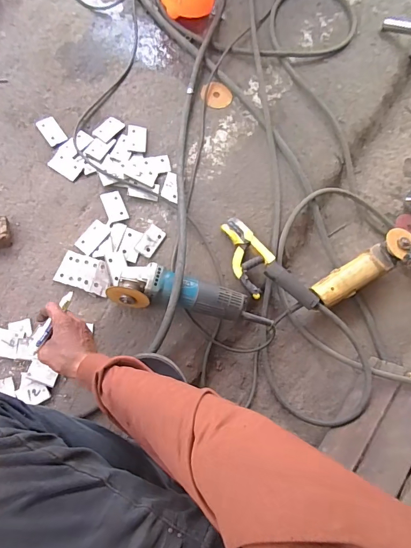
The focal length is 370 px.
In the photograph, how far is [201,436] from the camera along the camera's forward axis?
35.6 centimetres

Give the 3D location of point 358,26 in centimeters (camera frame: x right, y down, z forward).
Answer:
(39.6, -65.4, 112.2)

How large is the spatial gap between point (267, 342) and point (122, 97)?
2.122 feet

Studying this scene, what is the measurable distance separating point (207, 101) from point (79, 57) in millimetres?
322

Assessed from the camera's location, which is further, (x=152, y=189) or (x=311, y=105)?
(x=311, y=105)

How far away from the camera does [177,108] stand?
2.976 feet

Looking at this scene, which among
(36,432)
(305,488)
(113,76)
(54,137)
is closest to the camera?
(305,488)

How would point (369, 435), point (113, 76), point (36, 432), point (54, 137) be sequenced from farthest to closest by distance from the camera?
point (113, 76), point (54, 137), point (369, 435), point (36, 432)

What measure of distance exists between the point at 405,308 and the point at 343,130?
0.453 metres

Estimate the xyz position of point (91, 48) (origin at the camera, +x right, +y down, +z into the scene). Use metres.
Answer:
(-0.282, -0.538, 0.921)

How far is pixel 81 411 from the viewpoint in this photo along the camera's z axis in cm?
63.1

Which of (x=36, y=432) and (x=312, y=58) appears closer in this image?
(x=36, y=432)

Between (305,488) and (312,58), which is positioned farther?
(312,58)

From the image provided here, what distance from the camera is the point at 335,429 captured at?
0.756 m

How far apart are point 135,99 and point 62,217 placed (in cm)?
34.6

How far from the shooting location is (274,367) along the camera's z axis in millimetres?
801

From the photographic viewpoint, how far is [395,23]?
45.32 inches

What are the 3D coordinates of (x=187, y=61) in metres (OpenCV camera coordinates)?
(-0.054, -0.509, 0.955)

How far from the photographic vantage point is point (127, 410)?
1.405ft

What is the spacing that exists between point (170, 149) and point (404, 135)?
2.158 feet

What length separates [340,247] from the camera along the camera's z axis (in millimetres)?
935

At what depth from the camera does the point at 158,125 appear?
0.870 meters

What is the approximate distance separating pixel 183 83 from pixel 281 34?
0.311 m
